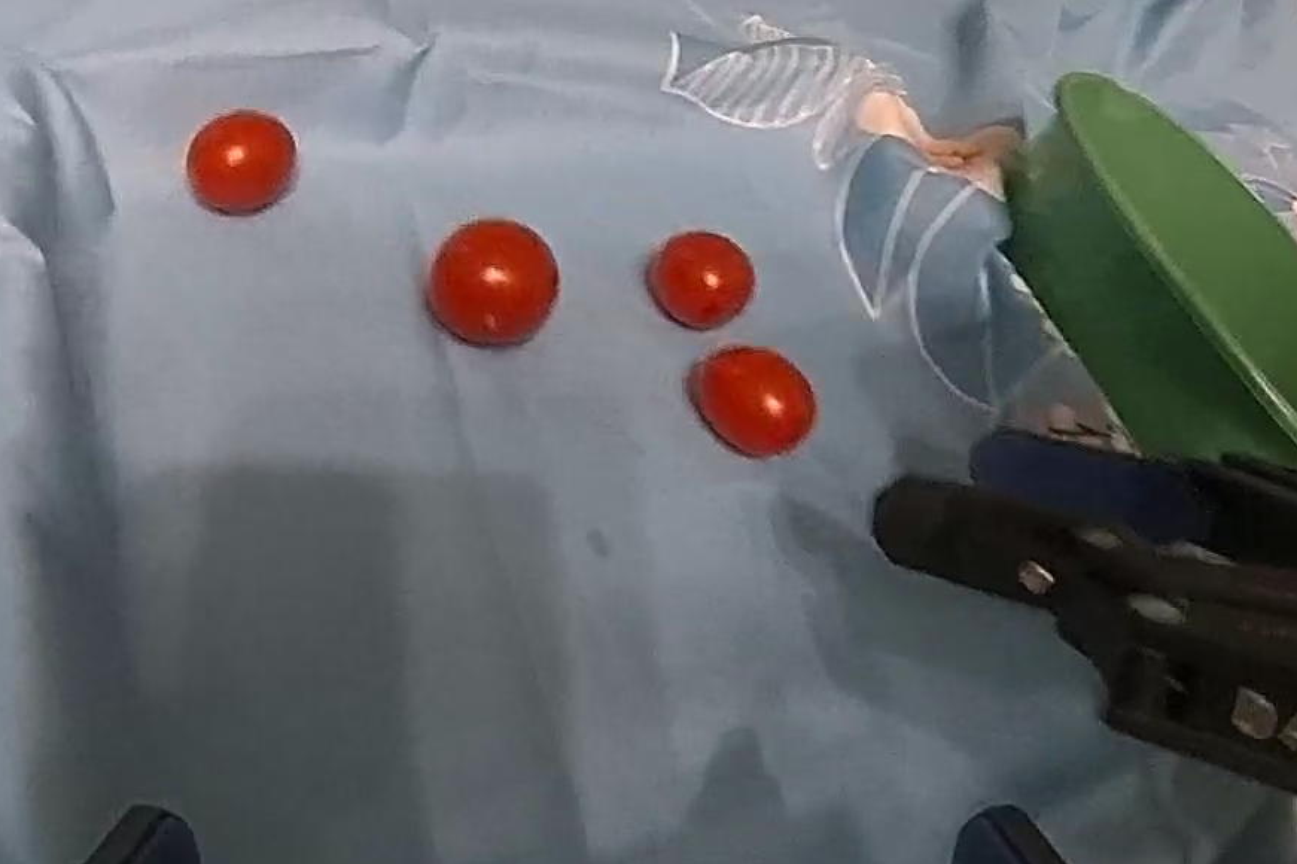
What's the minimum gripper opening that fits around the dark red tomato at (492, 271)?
roughly 0.030 m

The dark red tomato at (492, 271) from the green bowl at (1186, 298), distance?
roughly 0.188 m

